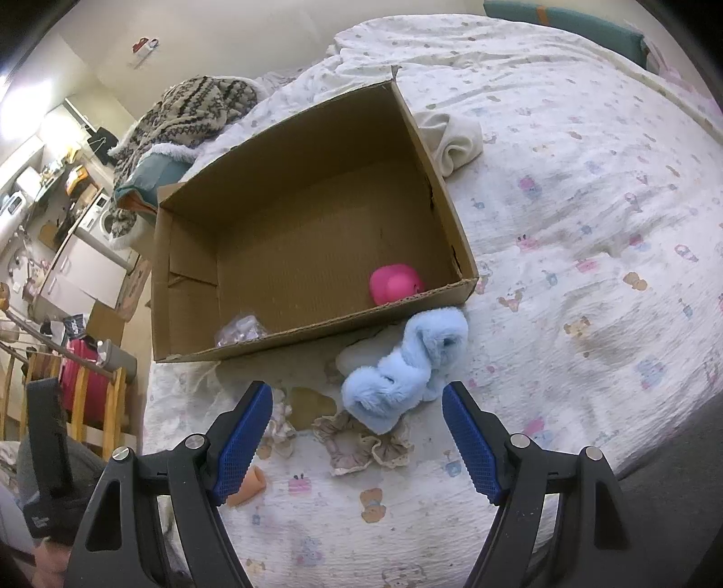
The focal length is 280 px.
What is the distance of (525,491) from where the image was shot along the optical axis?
5.1cm

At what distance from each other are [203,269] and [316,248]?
0.152m

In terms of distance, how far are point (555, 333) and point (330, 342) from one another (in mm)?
191

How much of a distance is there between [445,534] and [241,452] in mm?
138

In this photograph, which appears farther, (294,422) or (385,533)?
(294,422)

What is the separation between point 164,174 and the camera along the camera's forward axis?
50.6 cm

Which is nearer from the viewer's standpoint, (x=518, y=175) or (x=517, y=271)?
(x=517, y=271)

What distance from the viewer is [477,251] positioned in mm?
241

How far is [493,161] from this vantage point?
10.64 inches

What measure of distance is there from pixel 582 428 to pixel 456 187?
0.888 ft

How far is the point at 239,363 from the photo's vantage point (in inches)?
10.92

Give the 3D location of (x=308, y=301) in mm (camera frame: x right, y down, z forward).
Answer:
(-52, -12, 278)

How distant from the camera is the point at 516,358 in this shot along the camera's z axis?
174 mm

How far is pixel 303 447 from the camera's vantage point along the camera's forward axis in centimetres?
21.6

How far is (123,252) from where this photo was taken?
2.037 m

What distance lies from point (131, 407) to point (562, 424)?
1.909m

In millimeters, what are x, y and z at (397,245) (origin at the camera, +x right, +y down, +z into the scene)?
(36, -64, 258)

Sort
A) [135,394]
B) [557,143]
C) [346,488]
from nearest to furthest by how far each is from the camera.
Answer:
[346,488], [557,143], [135,394]

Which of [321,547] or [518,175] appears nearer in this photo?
[321,547]

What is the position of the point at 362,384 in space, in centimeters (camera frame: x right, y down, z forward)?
(0.2, 3.8, 14.7)

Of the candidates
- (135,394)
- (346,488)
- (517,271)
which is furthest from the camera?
(135,394)

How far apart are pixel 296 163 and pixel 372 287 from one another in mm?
155

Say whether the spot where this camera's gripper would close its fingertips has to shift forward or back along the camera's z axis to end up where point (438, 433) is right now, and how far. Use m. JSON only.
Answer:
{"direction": "forward", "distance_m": 0.047}

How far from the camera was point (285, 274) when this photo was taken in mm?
294

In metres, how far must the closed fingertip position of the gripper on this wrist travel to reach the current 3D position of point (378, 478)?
0.099

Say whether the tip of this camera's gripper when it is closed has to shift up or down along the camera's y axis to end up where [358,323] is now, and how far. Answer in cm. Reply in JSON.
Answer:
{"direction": "up", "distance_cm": 3.0}

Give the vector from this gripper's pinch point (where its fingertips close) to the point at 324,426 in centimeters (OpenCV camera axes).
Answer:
(-2.9, 5.3, 7.8)
